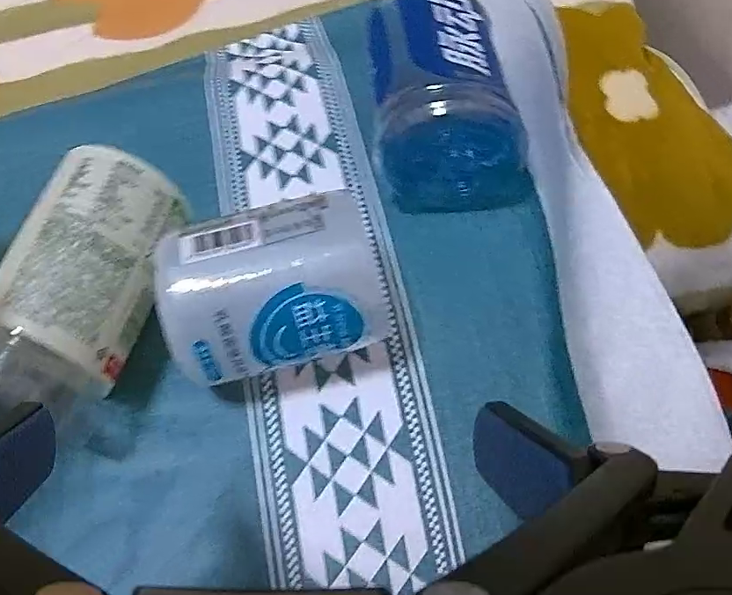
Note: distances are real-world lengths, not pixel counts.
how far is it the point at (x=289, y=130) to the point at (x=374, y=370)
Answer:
13.0 centimeters.
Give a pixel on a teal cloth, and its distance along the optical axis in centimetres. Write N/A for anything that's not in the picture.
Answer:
(x=161, y=461), 24.2 centimeters
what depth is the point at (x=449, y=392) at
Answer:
25.2 centimeters.
